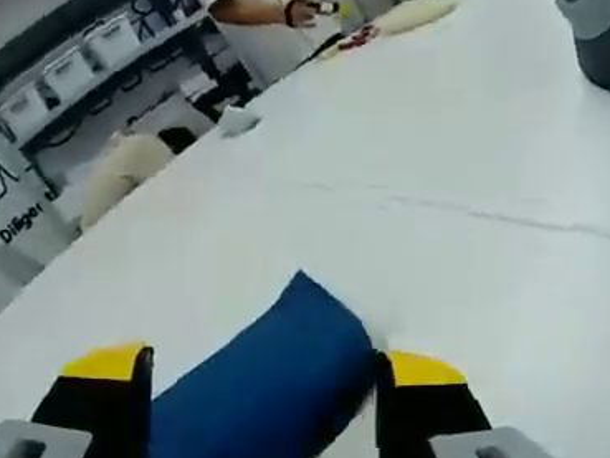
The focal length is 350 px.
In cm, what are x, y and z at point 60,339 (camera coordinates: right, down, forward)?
(-28.2, 14.2, 32.5)

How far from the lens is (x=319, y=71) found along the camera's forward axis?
76.2 centimetres

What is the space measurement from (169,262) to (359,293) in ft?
0.760

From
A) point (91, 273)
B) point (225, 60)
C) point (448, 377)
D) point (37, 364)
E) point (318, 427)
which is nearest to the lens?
point (448, 377)

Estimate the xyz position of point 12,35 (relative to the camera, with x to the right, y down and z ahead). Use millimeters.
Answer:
(-1608, -1067, 1202)

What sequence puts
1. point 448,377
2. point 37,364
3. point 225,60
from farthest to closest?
point 225,60, point 37,364, point 448,377

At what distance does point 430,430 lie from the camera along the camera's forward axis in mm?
66

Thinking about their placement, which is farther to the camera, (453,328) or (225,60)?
(225,60)

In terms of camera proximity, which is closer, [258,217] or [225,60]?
[258,217]

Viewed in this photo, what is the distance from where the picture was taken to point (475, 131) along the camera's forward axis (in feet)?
0.750

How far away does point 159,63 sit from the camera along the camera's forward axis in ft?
7.368

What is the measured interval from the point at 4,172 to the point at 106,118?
35.15 inches

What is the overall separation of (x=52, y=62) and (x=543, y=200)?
2781 mm

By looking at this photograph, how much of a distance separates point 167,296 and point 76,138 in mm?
2382

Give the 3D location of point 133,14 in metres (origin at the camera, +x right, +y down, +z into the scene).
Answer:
(-1.280, -1.654, 2.069)

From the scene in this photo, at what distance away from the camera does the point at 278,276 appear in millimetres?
225

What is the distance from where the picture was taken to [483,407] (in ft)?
0.318

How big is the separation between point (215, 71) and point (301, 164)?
93.32 inches

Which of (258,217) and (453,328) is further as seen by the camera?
(258,217)

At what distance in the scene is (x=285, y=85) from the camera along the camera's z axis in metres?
0.868

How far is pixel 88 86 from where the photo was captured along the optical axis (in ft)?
5.011

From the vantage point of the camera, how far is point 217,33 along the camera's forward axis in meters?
2.422

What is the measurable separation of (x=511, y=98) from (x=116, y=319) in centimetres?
40.1
